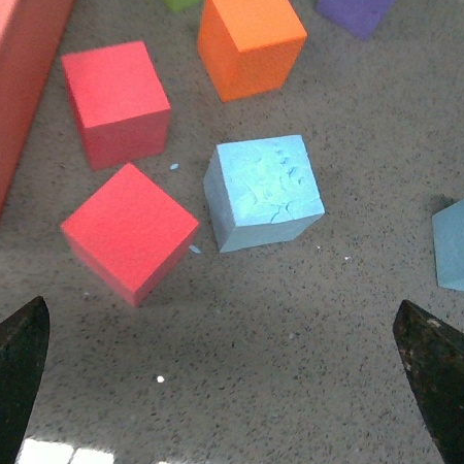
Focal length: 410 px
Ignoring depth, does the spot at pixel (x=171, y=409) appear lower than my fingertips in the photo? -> Yes.
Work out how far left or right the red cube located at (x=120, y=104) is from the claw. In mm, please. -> About 48mm to the left, I think.
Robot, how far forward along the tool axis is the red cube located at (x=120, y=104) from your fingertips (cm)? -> 20.2cm forward.
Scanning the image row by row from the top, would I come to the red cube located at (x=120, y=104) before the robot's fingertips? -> Yes.
